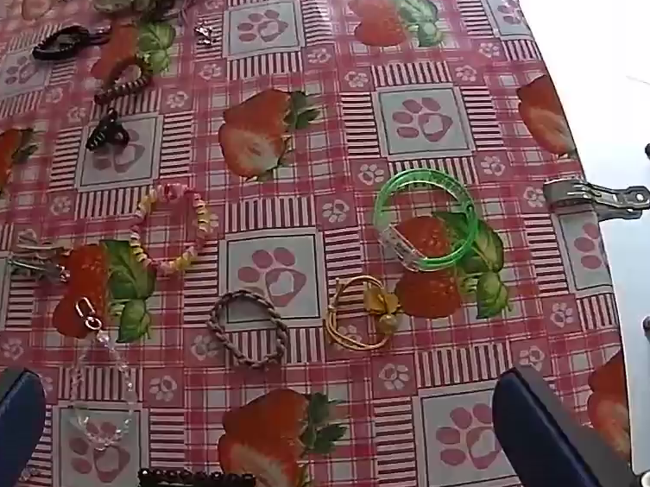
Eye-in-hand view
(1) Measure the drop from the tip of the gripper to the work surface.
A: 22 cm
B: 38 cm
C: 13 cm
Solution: A
